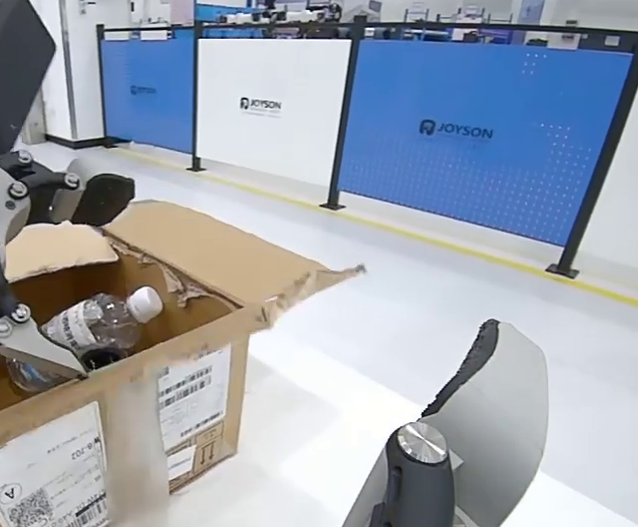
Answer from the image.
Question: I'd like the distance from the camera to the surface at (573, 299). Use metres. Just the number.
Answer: 2.6

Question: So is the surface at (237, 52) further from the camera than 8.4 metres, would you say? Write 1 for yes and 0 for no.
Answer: 0

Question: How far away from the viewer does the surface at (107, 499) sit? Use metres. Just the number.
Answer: 0.3

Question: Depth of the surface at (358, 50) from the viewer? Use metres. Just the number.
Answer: 3.2

